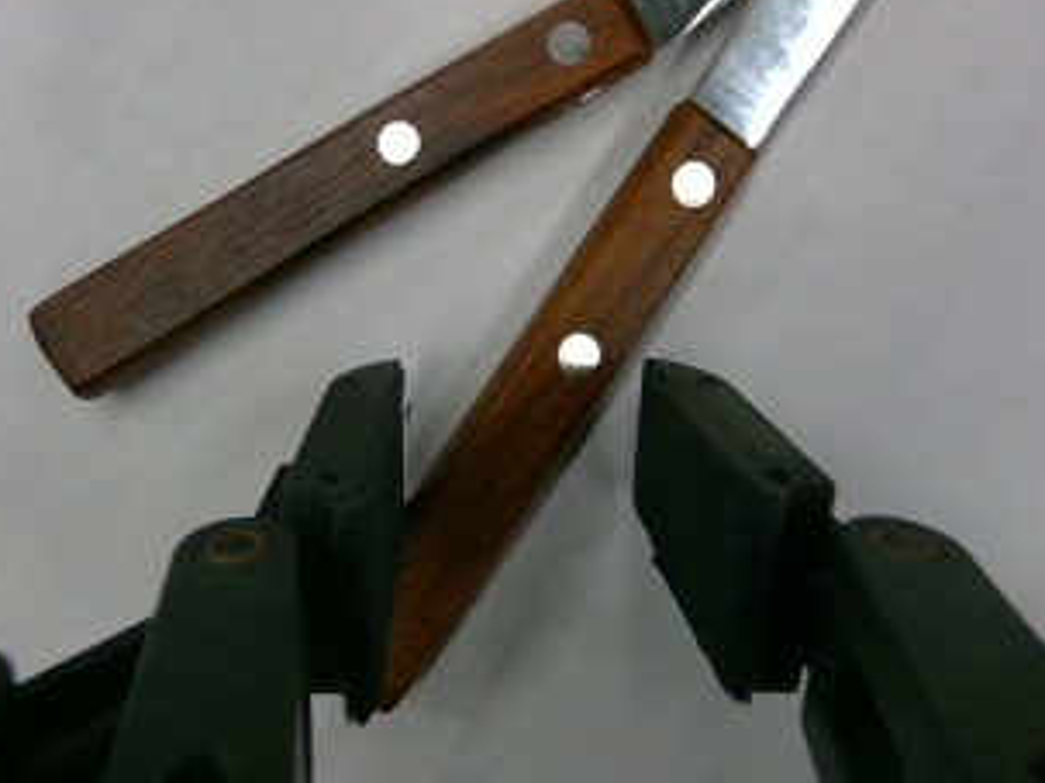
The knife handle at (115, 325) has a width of 0.013 meters.
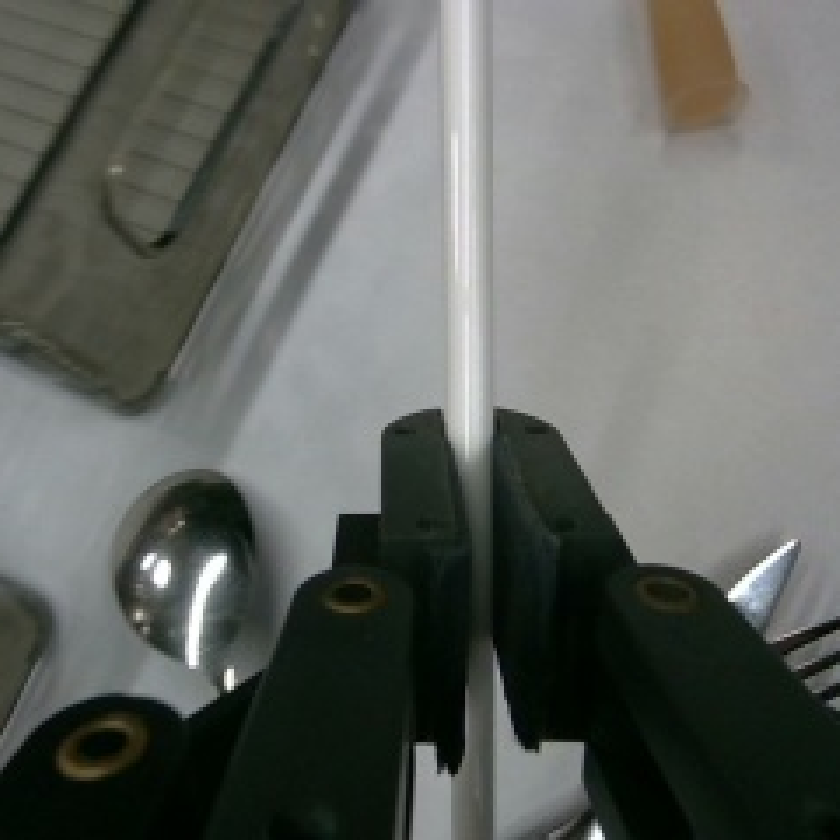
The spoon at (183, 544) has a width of 0.033 meters.
